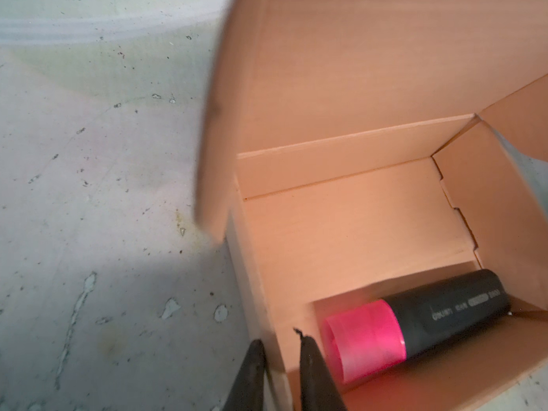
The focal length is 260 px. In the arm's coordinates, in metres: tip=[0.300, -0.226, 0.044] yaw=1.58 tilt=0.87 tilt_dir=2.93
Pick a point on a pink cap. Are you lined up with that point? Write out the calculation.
Pink cap: pixel (367, 341)
Where the gripper would land if lowered vertically: (282, 341)
Error right in the image ≈ 0.043 m
Error up in the image ≈ -0.002 m
Image right, in the arm's axes = (cos(yaw), sin(yaw)) = (cos(1.58), sin(1.58)) = (-0.009, 1.000)
Image up, in the arm's axes = (-sin(yaw), cos(yaw)) = (-1.000, -0.009)
Move = error right × image right + error up × image up = 0.043 × (-0.009, 1.000) + (-0.002) × (-1.000, -0.009) = (0.002, 0.043) m
New position = tip + move = (0.300, -0.226) + (0.002, 0.043) = (0.302, -0.183) m
Length of the move = √(0.002² + 0.043²) = 0.043 m
Lined up (within 0.02 m)? 0.043 ≥ 0.02, so no
